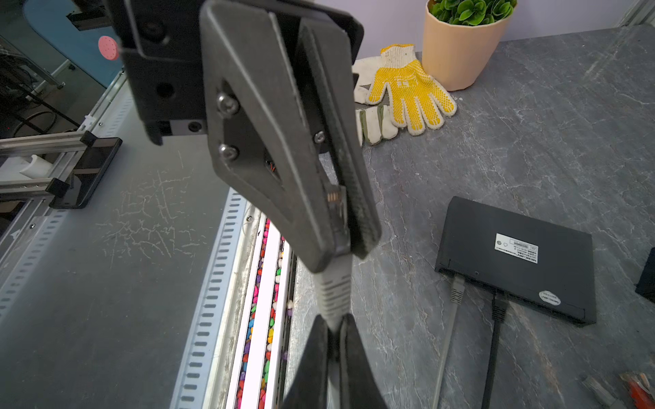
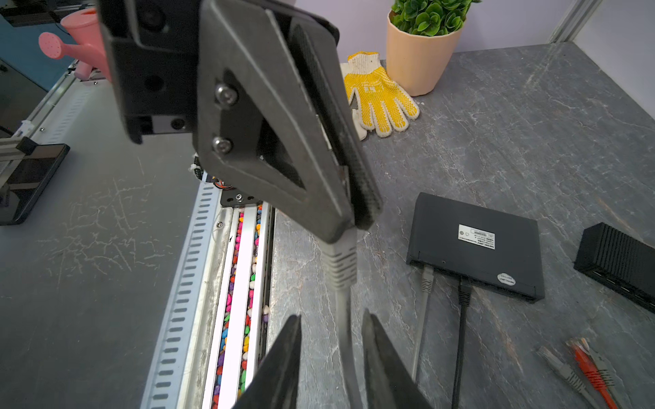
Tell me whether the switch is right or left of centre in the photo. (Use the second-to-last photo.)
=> right
